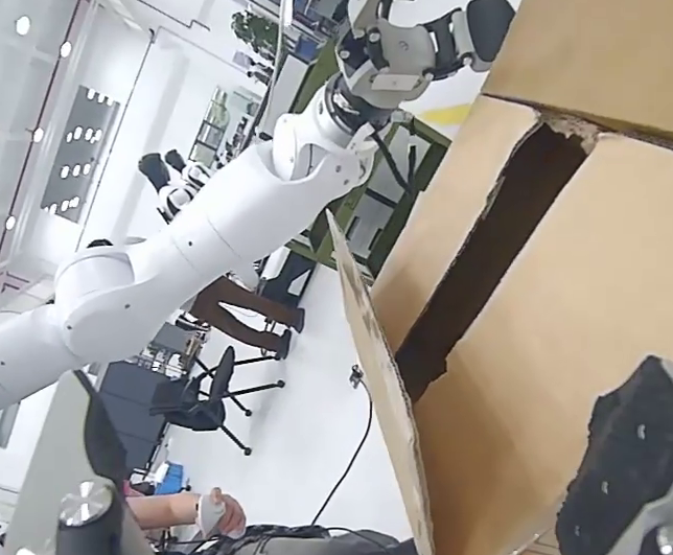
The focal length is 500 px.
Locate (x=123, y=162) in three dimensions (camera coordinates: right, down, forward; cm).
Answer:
(-303.2, -159.4, 732.1)

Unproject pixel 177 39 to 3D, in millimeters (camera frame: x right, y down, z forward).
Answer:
(-2235, -3269, 7333)

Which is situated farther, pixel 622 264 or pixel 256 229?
pixel 256 229

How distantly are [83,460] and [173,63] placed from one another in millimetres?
8125

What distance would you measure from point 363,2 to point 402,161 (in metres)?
1.89

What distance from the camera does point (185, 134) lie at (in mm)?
7320

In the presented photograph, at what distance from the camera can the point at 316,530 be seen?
3.573 feet

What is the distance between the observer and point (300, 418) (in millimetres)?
2610

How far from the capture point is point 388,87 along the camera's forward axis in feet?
1.48

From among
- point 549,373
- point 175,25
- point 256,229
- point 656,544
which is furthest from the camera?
point 175,25

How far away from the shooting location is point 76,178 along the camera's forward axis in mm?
7343

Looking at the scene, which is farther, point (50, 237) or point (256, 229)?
point (50, 237)

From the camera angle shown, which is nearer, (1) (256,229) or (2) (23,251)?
(1) (256,229)

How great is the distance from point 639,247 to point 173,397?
350.8 cm

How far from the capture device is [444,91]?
2.85 metres

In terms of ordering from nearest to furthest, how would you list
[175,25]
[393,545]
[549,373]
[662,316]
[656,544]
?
1. [656,544]
2. [662,316]
3. [549,373]
4. [393,545]
5. [175,25]

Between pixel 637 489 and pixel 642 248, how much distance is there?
161mm

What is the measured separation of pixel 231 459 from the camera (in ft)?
11.41

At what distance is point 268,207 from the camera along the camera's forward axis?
566 mm

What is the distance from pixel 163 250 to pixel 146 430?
524.5 cm

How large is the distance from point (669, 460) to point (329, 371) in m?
2.48

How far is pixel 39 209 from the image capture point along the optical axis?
733.9 cm

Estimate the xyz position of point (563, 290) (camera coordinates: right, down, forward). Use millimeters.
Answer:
(109, 6, 238)
